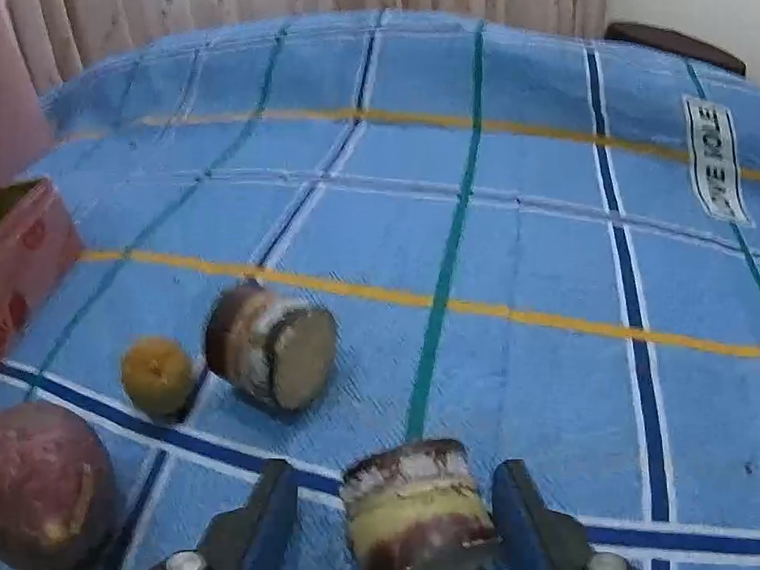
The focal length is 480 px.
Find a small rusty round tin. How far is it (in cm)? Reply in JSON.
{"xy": [418, 523], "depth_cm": 9.4}
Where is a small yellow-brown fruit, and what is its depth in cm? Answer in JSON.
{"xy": [157, 374], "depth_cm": 14.1}
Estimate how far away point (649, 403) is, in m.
0.141
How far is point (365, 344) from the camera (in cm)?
16.7
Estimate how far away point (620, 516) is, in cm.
11.8
